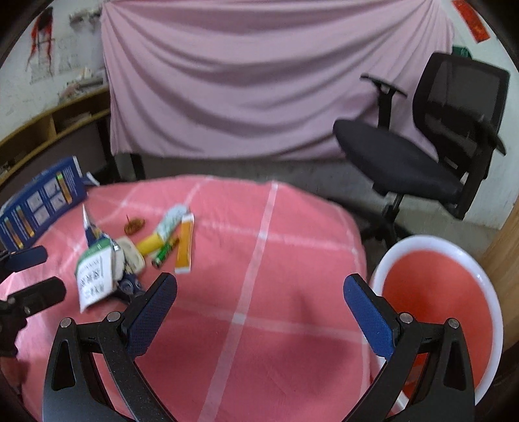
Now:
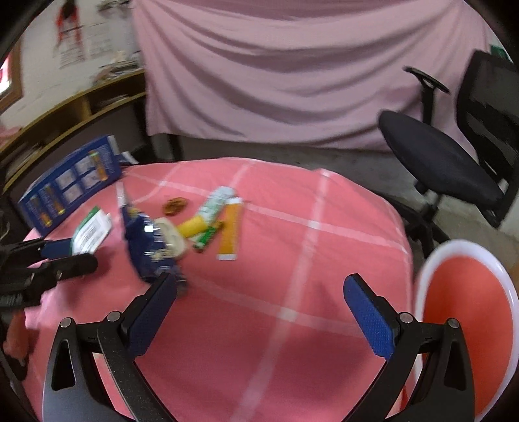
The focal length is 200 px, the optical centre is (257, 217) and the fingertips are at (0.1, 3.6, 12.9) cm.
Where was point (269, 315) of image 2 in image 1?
[223, 320]
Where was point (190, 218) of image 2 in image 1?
[149, 236]
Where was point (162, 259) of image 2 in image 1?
[124, 276]
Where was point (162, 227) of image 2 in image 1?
[123, 246]
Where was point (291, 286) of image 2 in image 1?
[242, 293]
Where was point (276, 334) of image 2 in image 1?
[231, 337]
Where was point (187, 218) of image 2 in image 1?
[145, 236]
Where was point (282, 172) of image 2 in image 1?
[233, 187]
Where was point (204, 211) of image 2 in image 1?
[161, 229]
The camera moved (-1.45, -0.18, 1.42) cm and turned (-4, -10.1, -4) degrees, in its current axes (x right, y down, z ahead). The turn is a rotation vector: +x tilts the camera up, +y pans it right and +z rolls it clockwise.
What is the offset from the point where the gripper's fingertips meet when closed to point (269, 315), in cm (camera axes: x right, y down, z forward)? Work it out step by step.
Match in image 1: (223, 320)
Lens distortion: too large to triangulate
Estimated depth ≈ 12.3 cm
Right of the camera ≈ 0.8 cm
Down from the camera ≈ 6.6 cm
From the fingertips = (right, down, depth) - fingertips = (0.8, 6.6, 12.3) - (0.1, 3.6, 12.9) = (0.7, 3.0, -0.6) cm
If I closed now, would that point be between the fingertips? no
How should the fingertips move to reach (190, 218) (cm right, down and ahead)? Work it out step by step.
Match in image 1: (149, 236)
Lens distortion: too large to triangulate
Estimated depth ≈ 18.7 cm
Right of the camera ≈ -6.5 cm
Down from the camera ≈ 0.2 cm
From the fingertips = (right, down, depth) - fingertips = (-6.5, 0.2, 18.7) - (0.1, 3.6, 12.9) = (-6.6, -3.4, 5.8) cm
If I closed now, would that point be between the fingertips? no
